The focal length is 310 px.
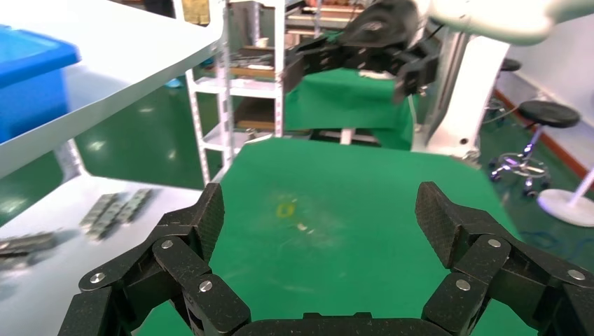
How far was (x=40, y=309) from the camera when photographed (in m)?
0.529

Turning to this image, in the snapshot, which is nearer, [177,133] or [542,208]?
[542,208]

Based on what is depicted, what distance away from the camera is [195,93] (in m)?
1.558

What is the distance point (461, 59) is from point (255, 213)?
1.678 meters

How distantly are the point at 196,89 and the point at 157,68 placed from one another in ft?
3.892

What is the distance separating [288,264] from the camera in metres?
0.485

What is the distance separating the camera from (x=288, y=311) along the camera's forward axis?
16.51 inches

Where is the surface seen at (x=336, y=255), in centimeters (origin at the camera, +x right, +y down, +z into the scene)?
(6.4, 14.0, 50.6)

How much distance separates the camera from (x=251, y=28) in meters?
2.546

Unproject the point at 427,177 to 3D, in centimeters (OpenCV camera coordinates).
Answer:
(30.3, 1.3, 71.0)

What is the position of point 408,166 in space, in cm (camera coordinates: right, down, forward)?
(27.1, -1.2, 74.3)

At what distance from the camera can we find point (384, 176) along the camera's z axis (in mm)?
707

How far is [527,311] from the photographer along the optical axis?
0.325 feet

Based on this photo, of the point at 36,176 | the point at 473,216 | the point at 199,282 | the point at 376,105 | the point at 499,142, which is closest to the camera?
the point at 199,282

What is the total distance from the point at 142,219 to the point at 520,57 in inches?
148.23

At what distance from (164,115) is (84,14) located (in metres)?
2.568

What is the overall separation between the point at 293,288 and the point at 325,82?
1084 millimetres

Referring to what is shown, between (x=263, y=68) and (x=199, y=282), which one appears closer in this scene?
(x=199, y=282)

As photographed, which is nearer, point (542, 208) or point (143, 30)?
point (143, 30)

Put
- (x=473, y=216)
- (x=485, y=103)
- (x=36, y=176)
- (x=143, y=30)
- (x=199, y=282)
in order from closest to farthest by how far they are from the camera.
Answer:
(x=199, y=282) < (x=473, y=216) < (x=143, y=30) < (x=485, y=103) < (x=36, y=176)

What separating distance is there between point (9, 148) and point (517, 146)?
10.430ft

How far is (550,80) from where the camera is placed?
8.646ft

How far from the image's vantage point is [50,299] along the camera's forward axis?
21.35 inches
